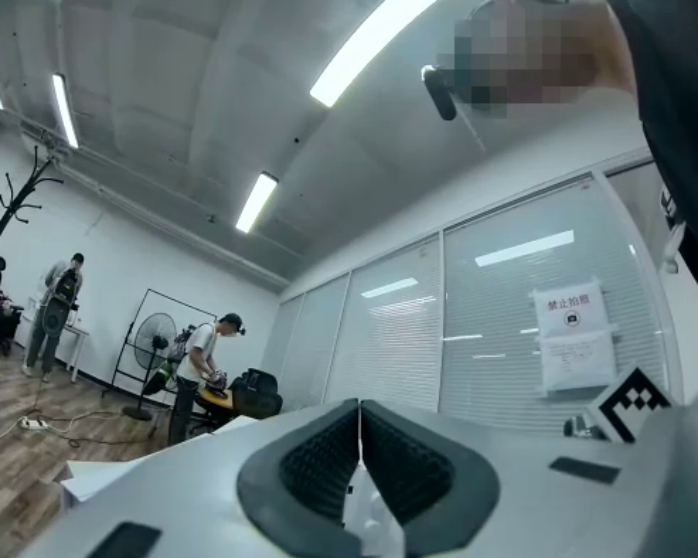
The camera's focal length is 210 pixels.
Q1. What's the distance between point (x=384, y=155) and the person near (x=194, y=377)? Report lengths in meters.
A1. 3.3 meters

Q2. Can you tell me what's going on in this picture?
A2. A tilted wide-angle view past a dark two-jawed gripper shows an office-like room with people standing near a large fan, a wall of glass panels with blinds, and bright ceiling lights.

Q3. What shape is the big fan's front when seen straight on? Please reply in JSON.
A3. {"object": "fan", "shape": "round"}

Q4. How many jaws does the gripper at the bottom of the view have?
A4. Two jaws

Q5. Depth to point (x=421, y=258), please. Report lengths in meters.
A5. 1.7 meters

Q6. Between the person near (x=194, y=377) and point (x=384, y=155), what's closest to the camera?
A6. the person near (x=194, y=377)

